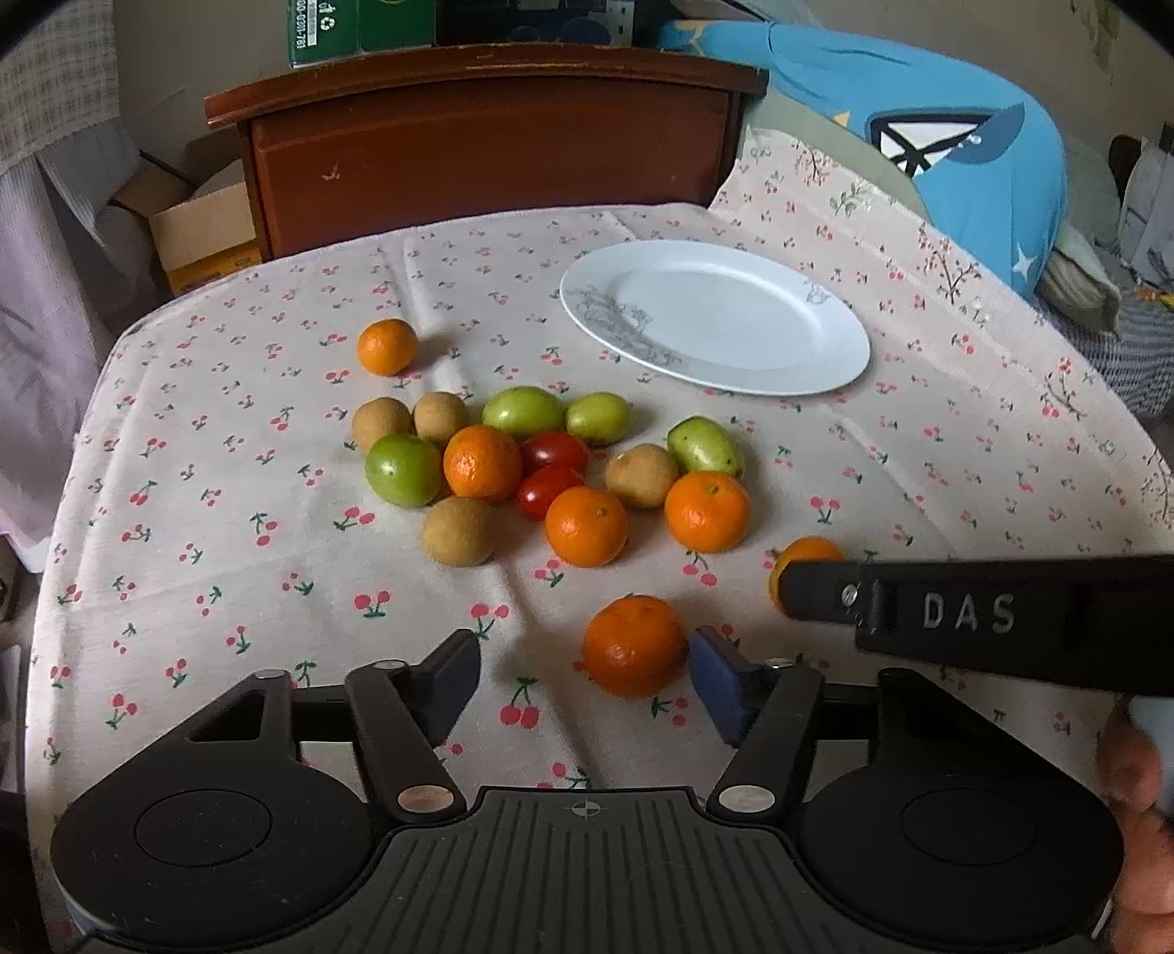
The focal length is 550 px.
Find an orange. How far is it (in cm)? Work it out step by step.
Position in the image: (633, 643)
Edges: (634, 595), (634, 696)
Size in pixels = 696 - 595 = 101 px
True size ≈ 3.1 cm
Distance = focal length × true size / size in pixels = 550 × 3.1 / 101 = 16.9 cm
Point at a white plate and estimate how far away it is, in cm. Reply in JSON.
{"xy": [715, 316], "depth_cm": 33.7}
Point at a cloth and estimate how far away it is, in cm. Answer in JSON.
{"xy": [221, 534], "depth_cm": 20.1}
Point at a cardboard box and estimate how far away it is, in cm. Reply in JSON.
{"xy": [205, 236], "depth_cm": 41.7}
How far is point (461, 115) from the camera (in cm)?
35.3
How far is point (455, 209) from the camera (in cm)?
41.8
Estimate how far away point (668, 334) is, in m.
0.316
